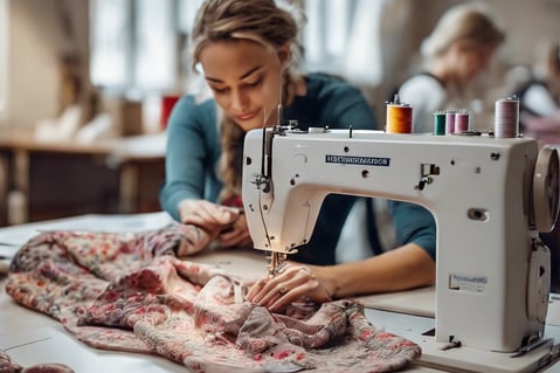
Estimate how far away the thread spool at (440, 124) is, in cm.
142.9
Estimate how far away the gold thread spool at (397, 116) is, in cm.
147.5
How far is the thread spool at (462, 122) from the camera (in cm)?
141.8
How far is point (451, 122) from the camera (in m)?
1.427
